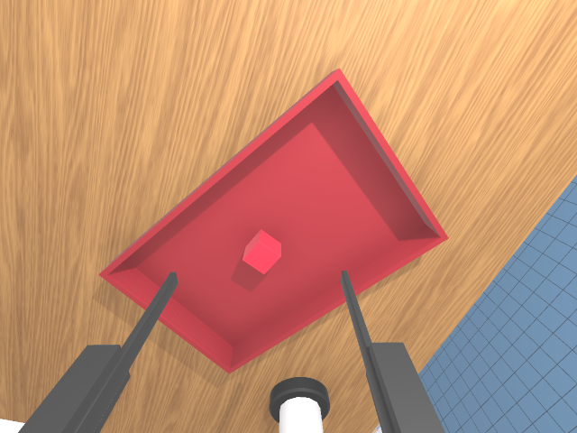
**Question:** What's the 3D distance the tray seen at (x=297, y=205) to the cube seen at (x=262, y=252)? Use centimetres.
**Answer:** 6.2 cm or so.

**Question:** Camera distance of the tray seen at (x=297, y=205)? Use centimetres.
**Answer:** I'd say 29.9 cm.

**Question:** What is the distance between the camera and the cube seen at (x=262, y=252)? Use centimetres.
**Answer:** It's 28.8 cm away.

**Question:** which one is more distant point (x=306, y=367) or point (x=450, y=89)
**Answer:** I'd go with point (x=306, y=367).

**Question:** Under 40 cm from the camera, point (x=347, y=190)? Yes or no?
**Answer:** Yes.

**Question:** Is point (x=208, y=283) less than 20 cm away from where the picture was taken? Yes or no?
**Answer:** No.

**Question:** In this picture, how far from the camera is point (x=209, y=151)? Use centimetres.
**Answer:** About 27.7 cm from the camera.

